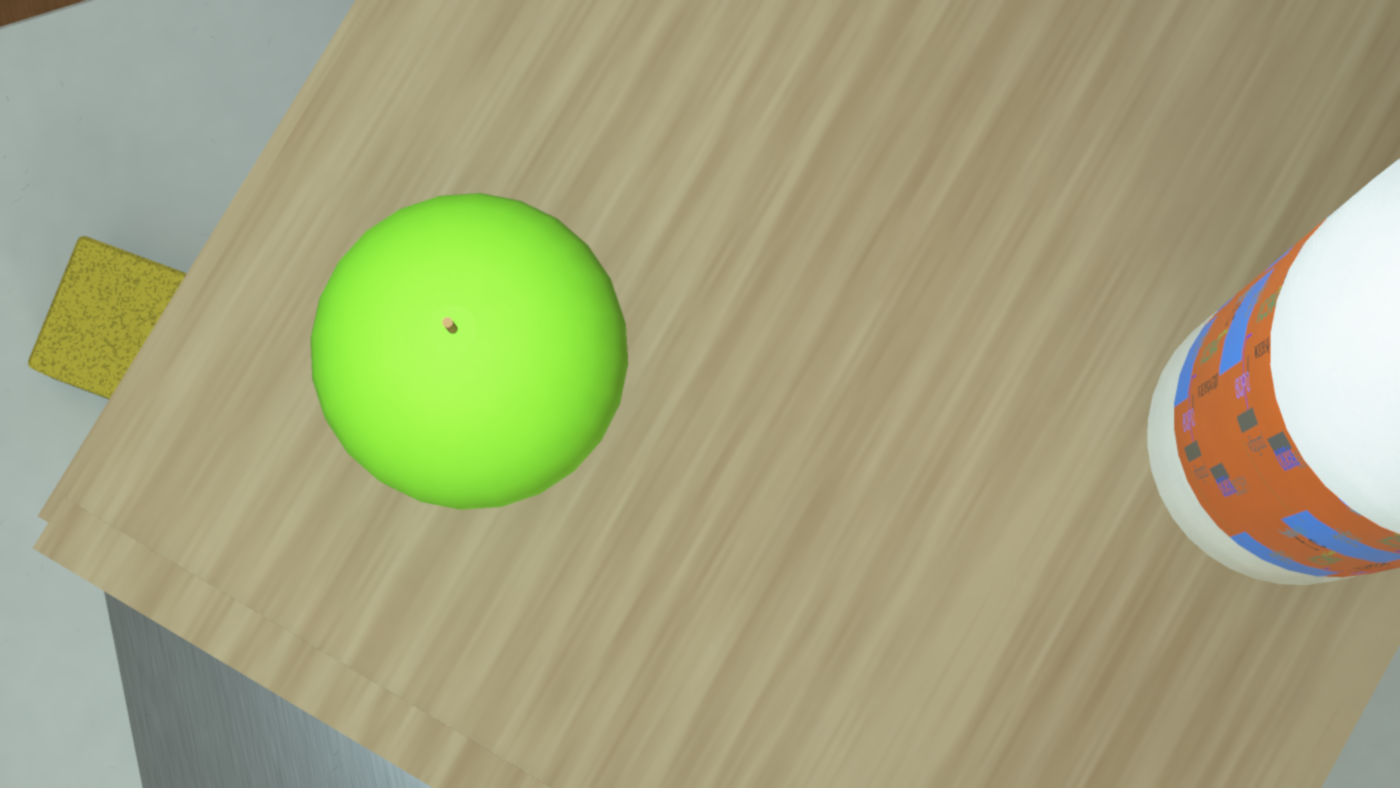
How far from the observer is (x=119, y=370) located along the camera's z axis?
3.515ft

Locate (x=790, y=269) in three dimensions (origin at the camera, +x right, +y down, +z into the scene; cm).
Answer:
(2.4, -3.3, 63.7)

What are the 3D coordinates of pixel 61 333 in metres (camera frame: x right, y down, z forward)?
(-0.283, -0.027, 1.074)

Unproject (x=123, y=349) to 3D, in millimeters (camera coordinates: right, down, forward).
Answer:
(-255, -20, 1073)

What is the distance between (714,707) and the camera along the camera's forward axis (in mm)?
623

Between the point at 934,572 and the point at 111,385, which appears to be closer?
the point at 934,572

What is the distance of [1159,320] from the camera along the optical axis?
0.633m

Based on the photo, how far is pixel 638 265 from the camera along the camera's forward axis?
63.8 cm

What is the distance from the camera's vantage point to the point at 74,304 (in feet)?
3.529

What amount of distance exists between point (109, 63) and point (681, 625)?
0.608 metres

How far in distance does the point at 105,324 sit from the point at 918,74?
1.774 ft

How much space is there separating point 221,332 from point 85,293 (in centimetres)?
46.3

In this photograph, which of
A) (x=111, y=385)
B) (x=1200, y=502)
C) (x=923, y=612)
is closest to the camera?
(x=1200, y=502)

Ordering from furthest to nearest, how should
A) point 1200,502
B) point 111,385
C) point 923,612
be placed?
point 111,385
point 923,612
point 1200,502

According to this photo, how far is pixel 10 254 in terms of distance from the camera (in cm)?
111.7

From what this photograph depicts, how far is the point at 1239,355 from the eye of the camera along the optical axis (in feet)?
1.678

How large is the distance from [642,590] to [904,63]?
0.156 meters

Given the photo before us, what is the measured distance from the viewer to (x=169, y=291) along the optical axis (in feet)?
3.529

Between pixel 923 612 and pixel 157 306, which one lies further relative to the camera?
pixel 157 306

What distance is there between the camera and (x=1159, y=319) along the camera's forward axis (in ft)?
2.077

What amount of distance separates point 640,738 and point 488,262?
135mm

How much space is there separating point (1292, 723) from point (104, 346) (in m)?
0.624
